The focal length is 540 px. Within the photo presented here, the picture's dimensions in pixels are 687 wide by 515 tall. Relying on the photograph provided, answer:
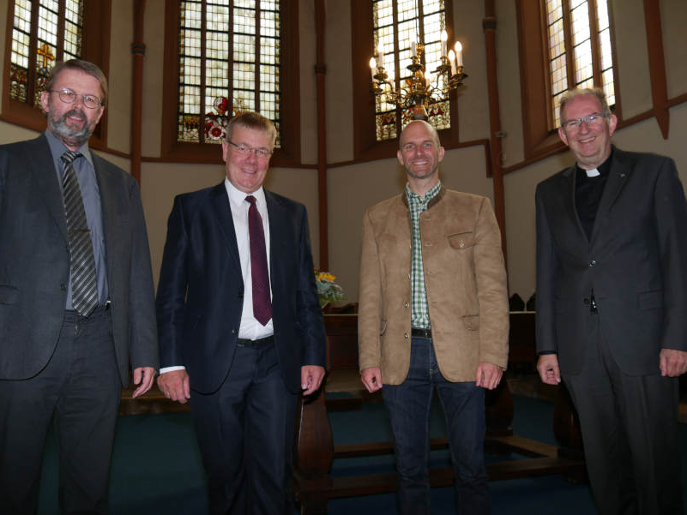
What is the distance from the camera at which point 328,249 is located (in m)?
10.1

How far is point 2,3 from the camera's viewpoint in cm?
719

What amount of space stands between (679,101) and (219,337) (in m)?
6.30

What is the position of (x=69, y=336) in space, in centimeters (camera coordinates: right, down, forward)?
(-78, 22, 152)

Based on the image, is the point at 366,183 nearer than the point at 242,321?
No

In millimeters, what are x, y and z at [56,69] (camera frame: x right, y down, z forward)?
(-896, -586, 1665)

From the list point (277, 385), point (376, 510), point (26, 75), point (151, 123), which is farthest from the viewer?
point (151, 123)

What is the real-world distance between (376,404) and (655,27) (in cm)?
539

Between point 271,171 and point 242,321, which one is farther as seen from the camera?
point 271,171

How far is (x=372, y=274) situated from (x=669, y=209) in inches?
40.8

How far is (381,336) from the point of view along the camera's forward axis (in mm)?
2069

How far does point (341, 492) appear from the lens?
2614 mm

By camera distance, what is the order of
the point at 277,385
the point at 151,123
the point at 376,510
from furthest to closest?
the point at 151,123
the point at 376,510
the point at 277,385

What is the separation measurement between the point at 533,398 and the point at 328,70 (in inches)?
279

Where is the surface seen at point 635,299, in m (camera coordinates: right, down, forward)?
(0.97, 0.14, 1.83)

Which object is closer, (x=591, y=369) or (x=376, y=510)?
(x=591, y=369)

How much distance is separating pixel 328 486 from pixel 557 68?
25.8ft

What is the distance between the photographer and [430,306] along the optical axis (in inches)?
77.4

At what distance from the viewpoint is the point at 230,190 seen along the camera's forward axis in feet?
6.49

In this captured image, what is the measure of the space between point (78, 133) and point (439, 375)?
1.45 meters

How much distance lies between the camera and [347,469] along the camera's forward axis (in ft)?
11.2

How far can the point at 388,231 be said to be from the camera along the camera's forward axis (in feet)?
7.02

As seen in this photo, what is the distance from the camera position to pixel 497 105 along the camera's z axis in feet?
29.1
